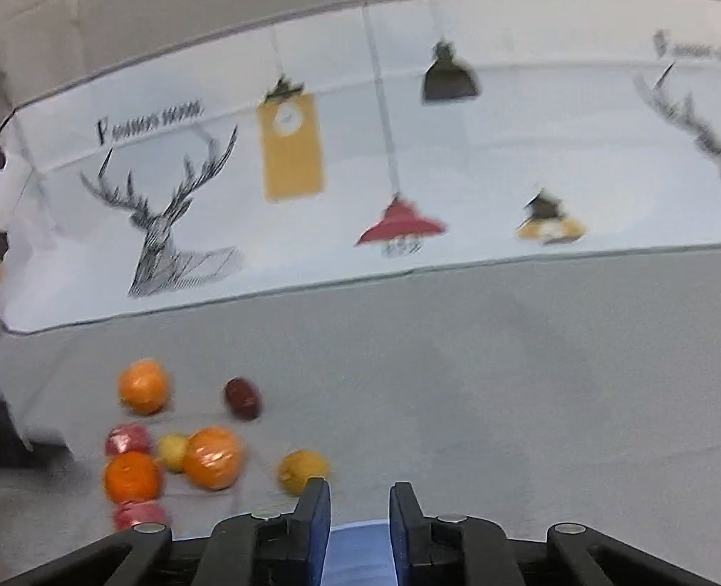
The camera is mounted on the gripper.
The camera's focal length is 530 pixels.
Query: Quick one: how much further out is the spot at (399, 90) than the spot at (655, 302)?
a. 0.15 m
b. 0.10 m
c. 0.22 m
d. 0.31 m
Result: a
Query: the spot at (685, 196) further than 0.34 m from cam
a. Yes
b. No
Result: a
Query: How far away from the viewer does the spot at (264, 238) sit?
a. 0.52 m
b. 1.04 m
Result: a
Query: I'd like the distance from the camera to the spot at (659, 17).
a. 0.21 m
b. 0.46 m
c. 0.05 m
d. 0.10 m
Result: b
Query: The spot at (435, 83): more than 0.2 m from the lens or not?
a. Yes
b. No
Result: a
